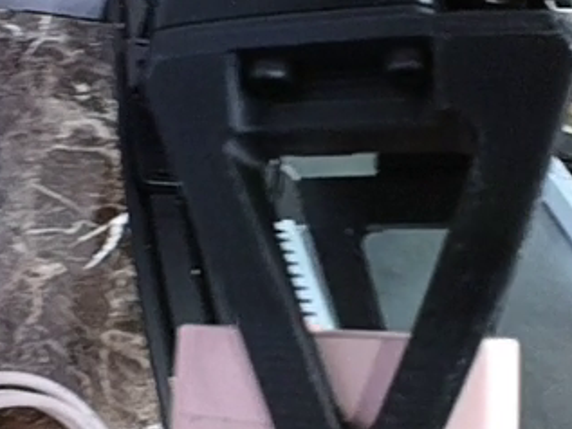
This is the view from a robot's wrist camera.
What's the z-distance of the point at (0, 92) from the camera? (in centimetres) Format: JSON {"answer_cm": 45.8}
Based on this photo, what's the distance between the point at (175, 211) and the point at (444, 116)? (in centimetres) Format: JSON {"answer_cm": 37.0}
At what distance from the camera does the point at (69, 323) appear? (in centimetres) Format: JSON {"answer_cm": 34.2}
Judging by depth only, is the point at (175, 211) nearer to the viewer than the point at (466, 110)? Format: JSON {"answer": false}
